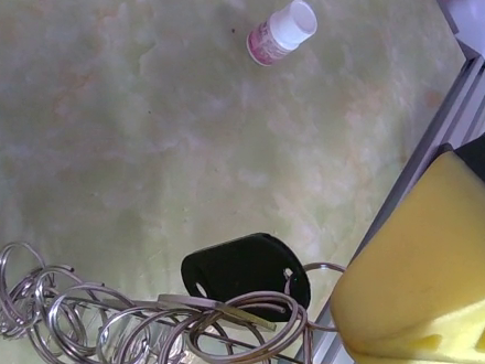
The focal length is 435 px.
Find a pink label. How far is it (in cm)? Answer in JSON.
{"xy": [266, 45], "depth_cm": 31.5}
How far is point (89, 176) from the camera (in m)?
0.24
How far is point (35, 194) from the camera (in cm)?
21.7
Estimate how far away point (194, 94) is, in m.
0.29
